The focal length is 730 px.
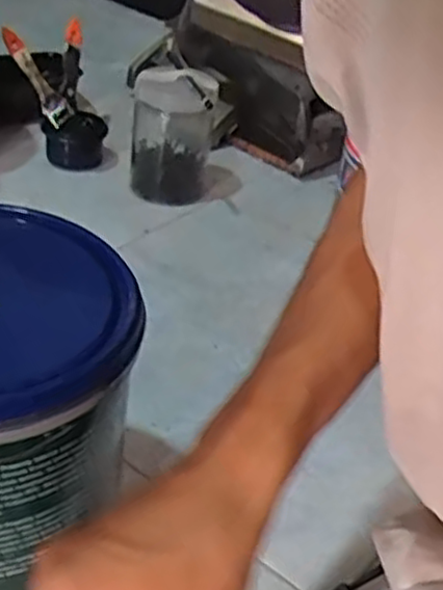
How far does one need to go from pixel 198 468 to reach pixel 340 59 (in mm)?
159

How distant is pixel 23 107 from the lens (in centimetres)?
98.0

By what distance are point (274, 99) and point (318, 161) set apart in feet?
0.311

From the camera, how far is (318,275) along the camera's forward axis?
352mm

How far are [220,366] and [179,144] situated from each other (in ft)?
1.069

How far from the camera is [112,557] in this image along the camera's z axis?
0.265m

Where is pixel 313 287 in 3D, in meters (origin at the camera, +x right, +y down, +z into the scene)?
(0.042, -0.003, 0.348)

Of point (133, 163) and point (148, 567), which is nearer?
point (148, 567)

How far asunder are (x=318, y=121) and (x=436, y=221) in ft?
2.451

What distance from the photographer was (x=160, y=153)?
0.866 m

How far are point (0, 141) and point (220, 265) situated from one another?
351 millimetres

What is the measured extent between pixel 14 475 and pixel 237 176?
67.6 centimetres

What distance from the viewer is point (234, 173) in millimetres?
957

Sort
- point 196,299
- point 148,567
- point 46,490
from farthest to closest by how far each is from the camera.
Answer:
point 196,299
point 46,490
point 148,567

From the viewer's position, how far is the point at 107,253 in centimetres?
42.0

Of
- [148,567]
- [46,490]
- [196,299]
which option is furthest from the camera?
[196,299]

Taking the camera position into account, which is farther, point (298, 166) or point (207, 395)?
point (298, 166)

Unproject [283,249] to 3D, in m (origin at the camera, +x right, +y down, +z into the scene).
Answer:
(0.065, -0.047, 0.817)

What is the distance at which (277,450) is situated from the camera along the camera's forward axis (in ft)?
0.957

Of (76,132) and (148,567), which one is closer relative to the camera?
(148,567)

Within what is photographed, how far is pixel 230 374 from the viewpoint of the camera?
641mm

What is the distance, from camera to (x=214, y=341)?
2.238 ft

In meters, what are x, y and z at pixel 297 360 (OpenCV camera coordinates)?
(0.032, 0.028, 0.314)
